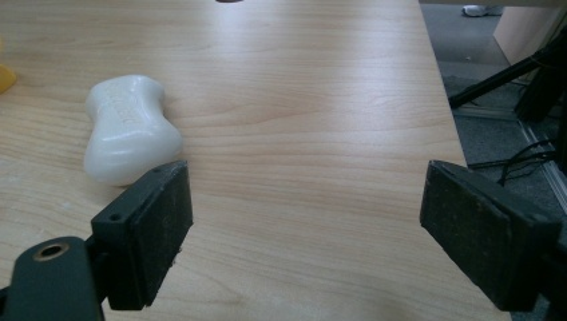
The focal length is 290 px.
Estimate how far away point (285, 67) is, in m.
0.254
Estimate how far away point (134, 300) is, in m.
0.064
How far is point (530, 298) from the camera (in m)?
0.063
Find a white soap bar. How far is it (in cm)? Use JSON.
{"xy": [137, 142], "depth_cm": 15.1}
